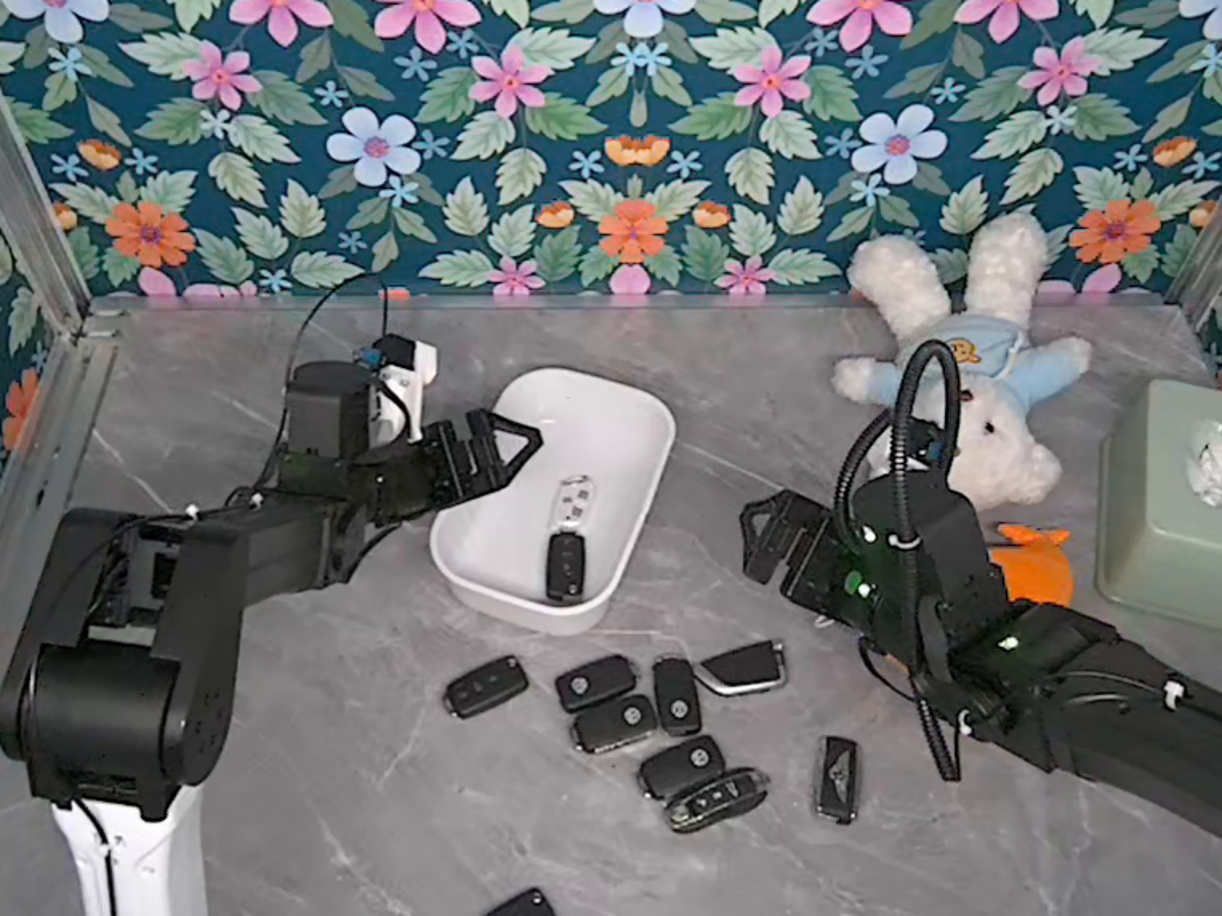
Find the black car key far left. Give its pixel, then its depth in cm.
(470, 692), 94.1 cm
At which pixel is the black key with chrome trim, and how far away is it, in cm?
(713, 804), 87.5 cm
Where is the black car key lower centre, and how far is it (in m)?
(673, 769), 0.905 m
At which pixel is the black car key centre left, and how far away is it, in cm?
(609, 676), 95.1 cm
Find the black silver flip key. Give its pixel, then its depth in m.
(735, 671), 0.958 m
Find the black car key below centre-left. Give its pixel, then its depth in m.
(622, 719), 0.926 m
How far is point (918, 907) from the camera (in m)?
0.853
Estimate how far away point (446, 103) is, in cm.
107.9
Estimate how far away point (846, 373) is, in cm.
112.3
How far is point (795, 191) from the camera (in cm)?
116.3
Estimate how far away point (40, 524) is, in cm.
108.6
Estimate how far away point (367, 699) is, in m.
0.955
